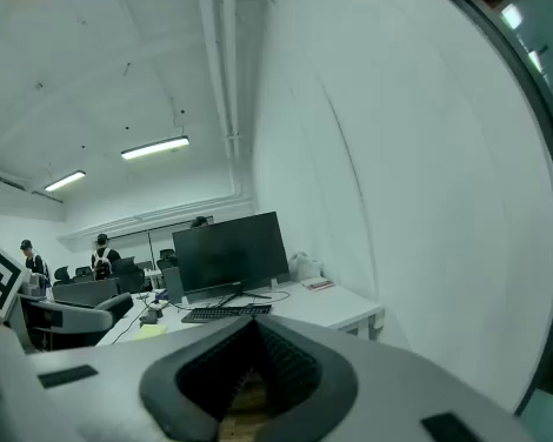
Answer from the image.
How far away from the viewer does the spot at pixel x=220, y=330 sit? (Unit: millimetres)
83 millimetres
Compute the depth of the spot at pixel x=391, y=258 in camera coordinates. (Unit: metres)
0.538 metres
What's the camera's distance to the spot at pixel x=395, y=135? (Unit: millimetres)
430 millimetres
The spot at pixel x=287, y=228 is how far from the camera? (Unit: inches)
71.7 inches
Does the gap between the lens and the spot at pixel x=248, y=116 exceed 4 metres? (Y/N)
N
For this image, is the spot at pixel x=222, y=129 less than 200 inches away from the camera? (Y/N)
Y
